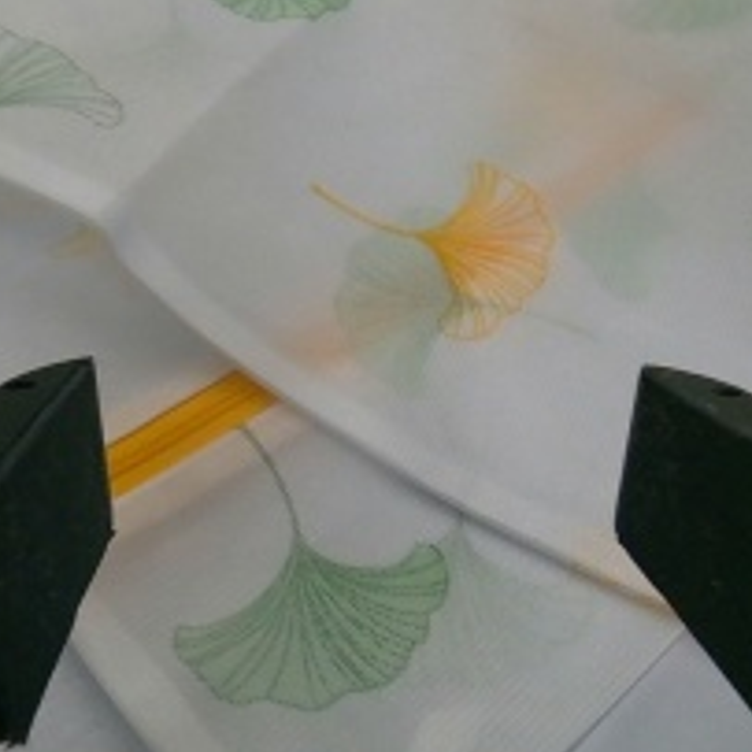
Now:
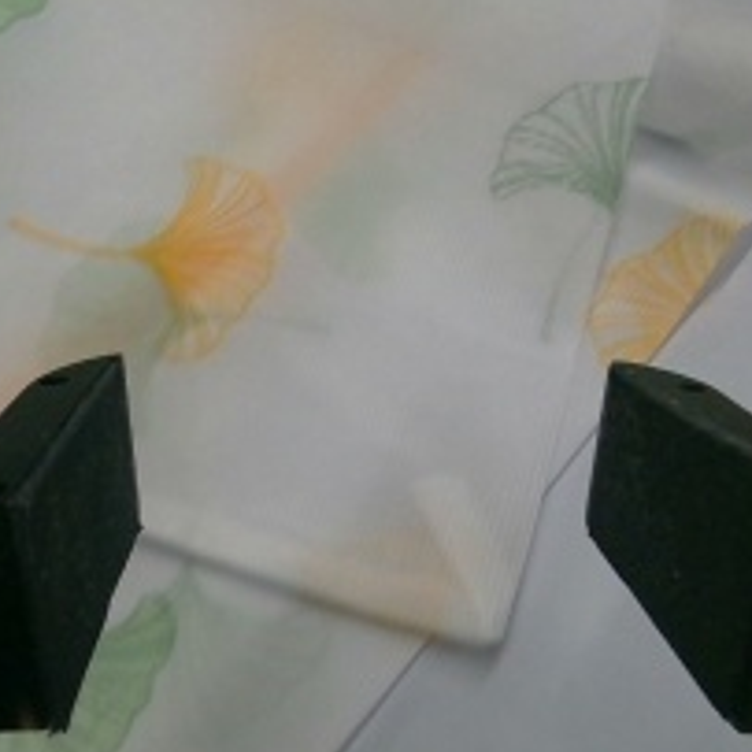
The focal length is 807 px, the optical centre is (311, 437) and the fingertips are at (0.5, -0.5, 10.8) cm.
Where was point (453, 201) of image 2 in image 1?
[717, 241]
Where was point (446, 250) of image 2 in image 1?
[712, 282]
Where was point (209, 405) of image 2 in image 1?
[484, 383]
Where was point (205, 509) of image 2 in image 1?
[480, 474]
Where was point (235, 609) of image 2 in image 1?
[505, 568]
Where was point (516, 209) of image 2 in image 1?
out of view
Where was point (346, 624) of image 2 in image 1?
[613, 598]
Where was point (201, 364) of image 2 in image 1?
[478, 345]
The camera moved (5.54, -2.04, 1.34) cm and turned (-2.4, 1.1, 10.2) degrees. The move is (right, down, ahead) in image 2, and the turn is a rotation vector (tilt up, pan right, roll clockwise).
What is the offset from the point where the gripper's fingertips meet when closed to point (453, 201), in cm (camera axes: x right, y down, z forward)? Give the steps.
Match in image 1: (717, 241)
Lens distortion: small
With the camera's turn undone = (717, 241) rotated by (2.4, -1.1, -10.2) degrees = (659, 139)
Disparity in x = 659 - 453 = 206 px
Pixels from centre = 659 - 311 = 348 px
Depth = (focal length * move right - pixels from centre * move ahead) / disparity = (807 * 5.54 - 348 * 1.34) / 206 = (4470.78 - 466.32) / 206 = 4004.46 / 206 = 19.4 cm
Right of the camera = (x - centre x) * depth / focal length = (453 - 311) * 19.4 / 807 = 3.4 cm
Down from the camera = (y - centre y) * depth / focal length = (201 - 437) * 19.4 / 807 = -5.7 cm
Offset = (right, down, depth) - fingertips = (3.4, -5.7, 19.4) - (0.5, -0.5, 10.8) = (2.9, -5.2, 8.6) cm
If I closed now, would that point be between the fingertips? no
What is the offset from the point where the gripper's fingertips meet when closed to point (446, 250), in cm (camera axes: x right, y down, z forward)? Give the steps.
Match in image 1: (712, 282)
Lens distortion: small
With the camera's turn undone = (712, 282) rotated by (2.4, -1.1, -10.2) degrees = (660, 181)
Disparity in x = 660 - 446 = 214 px
Pixels from centre = 660 - 311 = 349 px
Depth = (focal length * move right - pixels from centre * move ahead) / disparity = (807 * 5.54 - 349 * 1.34) / 214 = (4470.78 - 467.66) / 214 = 4003.12 / 214 = 18.7 cm
Right of the camera = (x - centre x) * depth / focal length = (446 - 311) * 18.7 / 807 = 3.1 cm
Down from the camera = (y - centre y) * depth / focal length = (250 - 437) * 18.7 / 807 = -4.3 cm
Offset = (right, down, depth) - fingertips = (3.1, -4.3, 18.7) - (0.5, -0.5, 10.8) = (2.6, -3.8, 7.9) cm
If I closed now, would that point be between the fingertips? no
